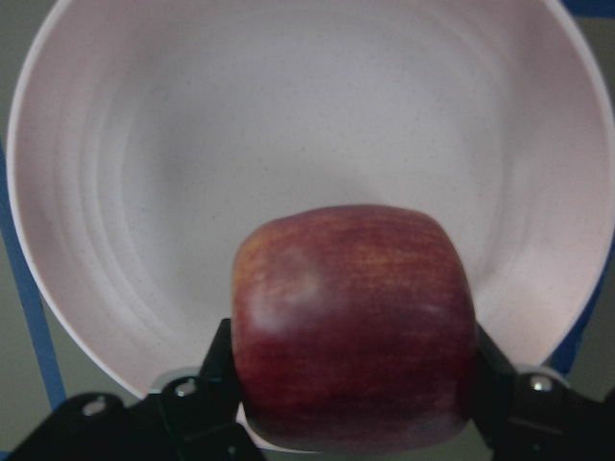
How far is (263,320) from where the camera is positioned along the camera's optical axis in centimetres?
11.6

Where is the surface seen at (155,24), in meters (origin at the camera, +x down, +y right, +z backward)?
(-0.062, -0.049, -0.137)

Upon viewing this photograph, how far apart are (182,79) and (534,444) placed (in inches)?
5.53

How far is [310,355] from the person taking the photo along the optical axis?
11.4cm

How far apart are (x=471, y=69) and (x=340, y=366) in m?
0.098

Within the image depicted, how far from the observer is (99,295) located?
17.6cm

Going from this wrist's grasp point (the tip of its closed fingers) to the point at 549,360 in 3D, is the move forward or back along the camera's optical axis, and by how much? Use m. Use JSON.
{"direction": "forward", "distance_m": 0.037}

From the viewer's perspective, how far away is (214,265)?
18.1 centimetres

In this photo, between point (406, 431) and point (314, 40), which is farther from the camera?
point (314, 40)

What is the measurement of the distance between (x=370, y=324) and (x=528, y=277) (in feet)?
0.264

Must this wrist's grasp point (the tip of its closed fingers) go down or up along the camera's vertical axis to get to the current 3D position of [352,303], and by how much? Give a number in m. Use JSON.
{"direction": "up", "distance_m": 0.020}

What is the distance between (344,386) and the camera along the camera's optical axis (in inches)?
4.52

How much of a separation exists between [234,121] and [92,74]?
0.046 m

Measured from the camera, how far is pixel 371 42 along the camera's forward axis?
14.2cm

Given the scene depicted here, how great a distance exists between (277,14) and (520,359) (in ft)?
0.482

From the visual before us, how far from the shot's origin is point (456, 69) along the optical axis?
0.141m

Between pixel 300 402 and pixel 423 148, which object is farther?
pixel 423 148

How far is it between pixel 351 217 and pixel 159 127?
79mm

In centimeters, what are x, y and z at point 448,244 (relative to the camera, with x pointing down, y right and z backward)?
(0.5, 3.9, -13.1)

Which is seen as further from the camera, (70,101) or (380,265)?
(70,101)

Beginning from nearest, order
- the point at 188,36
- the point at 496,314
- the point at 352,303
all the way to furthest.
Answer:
1. the point at 352,303
2. the point at 188,36
3. the point at 496,314

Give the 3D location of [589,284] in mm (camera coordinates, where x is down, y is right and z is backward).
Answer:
(18, 90, -148)

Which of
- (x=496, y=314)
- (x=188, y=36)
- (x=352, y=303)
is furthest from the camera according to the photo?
(x=496, y=314)

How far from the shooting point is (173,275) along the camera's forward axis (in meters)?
0.182

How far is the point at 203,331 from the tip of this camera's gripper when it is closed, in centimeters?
6.7

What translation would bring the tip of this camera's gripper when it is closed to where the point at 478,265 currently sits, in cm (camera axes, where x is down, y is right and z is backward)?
(-2.5, 5.1, -1.3)

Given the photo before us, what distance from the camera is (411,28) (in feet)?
0.450
